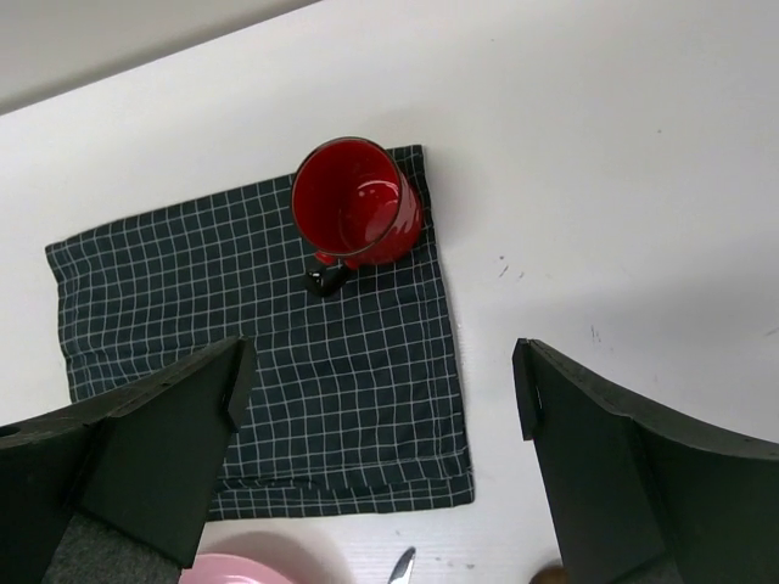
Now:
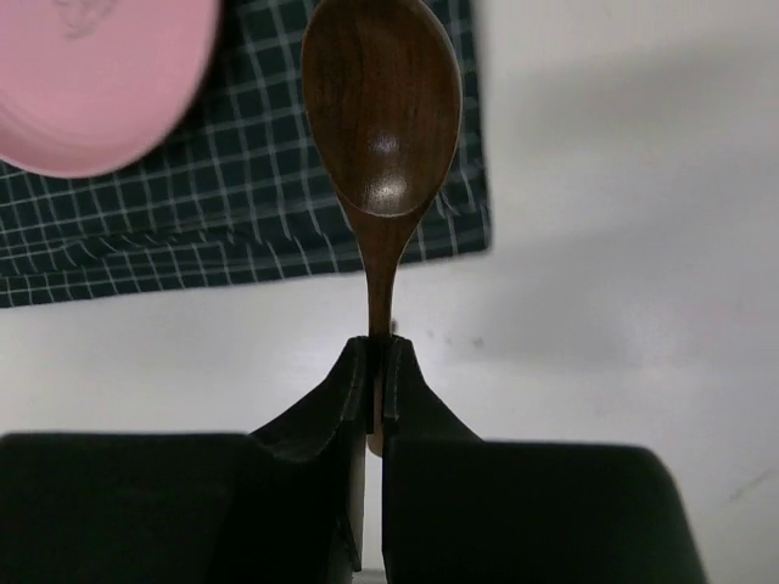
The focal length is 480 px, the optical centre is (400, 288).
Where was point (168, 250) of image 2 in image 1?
[265, 490]
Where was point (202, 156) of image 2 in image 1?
[297, 432]
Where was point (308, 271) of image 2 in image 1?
[357, 510]
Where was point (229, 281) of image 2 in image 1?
[303, 514]
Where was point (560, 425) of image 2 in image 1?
out of view
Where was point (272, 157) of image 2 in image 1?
[340, 436]
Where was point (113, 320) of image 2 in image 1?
[216, 538]
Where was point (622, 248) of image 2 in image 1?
hidden
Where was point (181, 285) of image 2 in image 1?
[270, 515]
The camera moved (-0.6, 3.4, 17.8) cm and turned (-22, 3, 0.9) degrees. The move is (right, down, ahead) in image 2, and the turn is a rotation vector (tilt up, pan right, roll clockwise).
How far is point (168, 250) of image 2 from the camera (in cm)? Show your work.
Match in image 1: (265, 490)
Lens distortion: small
With the camera's turn undone = (265, 490) rotated by (22, -3, -0.9) degrees = (251, 298)
Shift in x = 251 − 168 = 83 px
Pixels from centre = 251 − 400 = -149 px
Depth = (focal length × move right − pixels from centre × move ahead) ÷ shift = (480 × (-0.6) − (-149) × 17.8) ÷ 83 = (-288 − (-2652.2)) ÷ 83 = 2364.2 ÷ 83 = 28.5 cm
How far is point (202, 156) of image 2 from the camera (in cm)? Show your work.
Match in image 1: (297, 432)
Lens distortion: small
With the camera's turn undone = (297, 432) rotated by (22, -3, -0.9) degrees = (275, 246)
Shift in y = 246 − 156 = 90 px
Pixels from centre = 246 − 288 = -42 px
Depth = (focal length × move down − pixels from centre × move ahead) ÷ shift = (480 × 3.4 − (-42) × 17.8) ÷ 90 = (1632 − (-747.6)) ÷ 90 = 2379.6 ÷ 90 = 26.4 cm
